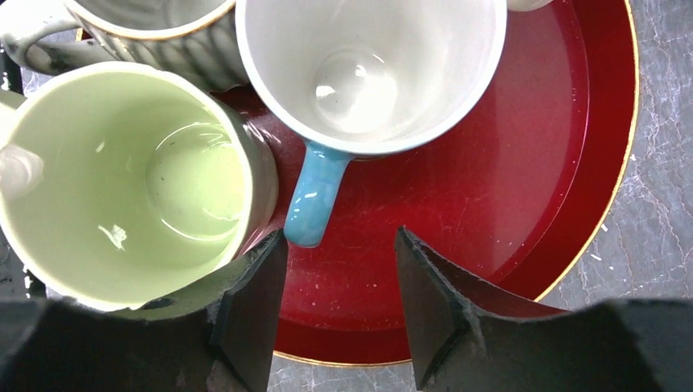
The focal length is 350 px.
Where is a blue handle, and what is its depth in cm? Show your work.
Location: (325, 161)
Opposite edges: (295, 190), (333, 203)
Size in pixels = sqrt((333 - 295)**2 + (203 - 190)**2) = 40 px
Physical size ~ 1.5 cm
Depth = focal length * physical size / size in pixels = 350 * 1.5 / 40 = 13.1 cm
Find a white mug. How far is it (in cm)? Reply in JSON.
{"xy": [368, 69], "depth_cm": 20.6}
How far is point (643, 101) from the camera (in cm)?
22.3
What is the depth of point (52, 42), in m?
0.165
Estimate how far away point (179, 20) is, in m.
0.197
